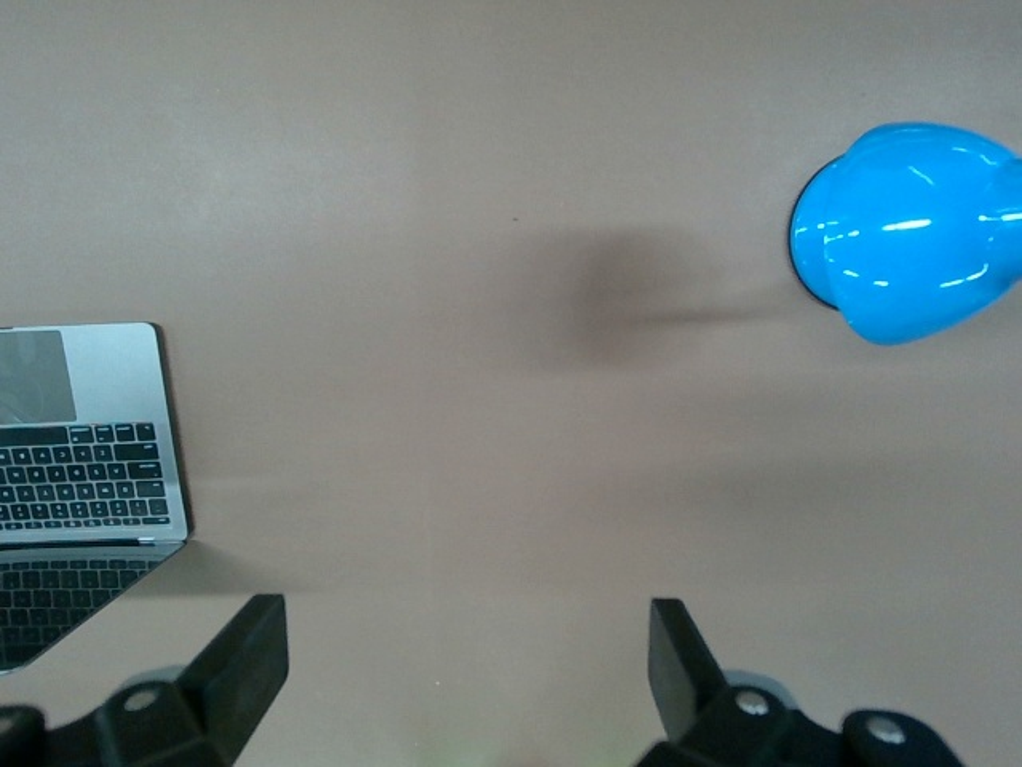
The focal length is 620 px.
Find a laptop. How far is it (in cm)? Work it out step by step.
Position in the image: (93, 507)
Edges: (95, 325), (95, 611)
Size in pixels = 611 - 325 = 286 px
Physical size: about 24.6 cm
Depth = focal length * physical size / size in pixels = 620 * 24.6 / 286 = 53.3 cm
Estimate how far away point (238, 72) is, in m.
0.512
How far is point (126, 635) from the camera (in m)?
0.619
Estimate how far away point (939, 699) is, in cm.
63.4
